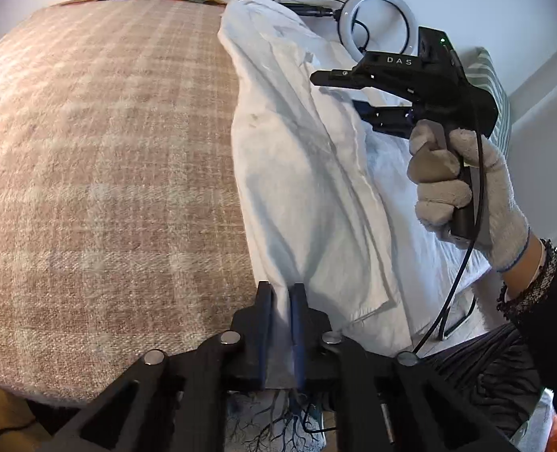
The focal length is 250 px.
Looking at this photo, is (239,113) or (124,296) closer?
(124,296)

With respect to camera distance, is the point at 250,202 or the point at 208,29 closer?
the point at 250,202

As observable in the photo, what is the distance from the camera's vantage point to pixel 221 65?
22.7 cm

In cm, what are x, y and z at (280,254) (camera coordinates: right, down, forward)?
(0.1, 1.7, 14.4)

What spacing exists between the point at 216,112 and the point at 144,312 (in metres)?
0.17

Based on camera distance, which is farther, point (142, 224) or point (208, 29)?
point (208, 29)

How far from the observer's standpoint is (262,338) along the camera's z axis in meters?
0.08

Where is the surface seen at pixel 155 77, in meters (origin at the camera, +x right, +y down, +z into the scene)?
(-0.115, -0.141, 0.180)

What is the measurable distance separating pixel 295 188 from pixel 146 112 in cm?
13.5

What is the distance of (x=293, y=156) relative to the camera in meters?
0.18

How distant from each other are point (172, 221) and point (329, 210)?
10.6 centimetres

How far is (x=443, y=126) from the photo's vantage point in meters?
0.15

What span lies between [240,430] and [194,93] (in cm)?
25.4

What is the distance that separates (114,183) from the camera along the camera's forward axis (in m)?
0.13

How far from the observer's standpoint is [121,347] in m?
0.09

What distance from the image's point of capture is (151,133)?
0.15 metres

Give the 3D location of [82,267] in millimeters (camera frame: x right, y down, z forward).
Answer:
(-104, 21, 98)

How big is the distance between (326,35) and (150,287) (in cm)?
64.7

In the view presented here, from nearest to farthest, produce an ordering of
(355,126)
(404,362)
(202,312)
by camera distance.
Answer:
(404,362) < (202,312) < (355,126)

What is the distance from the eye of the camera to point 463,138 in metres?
0.14

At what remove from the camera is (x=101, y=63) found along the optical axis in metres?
0.16

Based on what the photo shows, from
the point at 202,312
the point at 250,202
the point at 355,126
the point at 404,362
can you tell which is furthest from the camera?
the point at 355,126
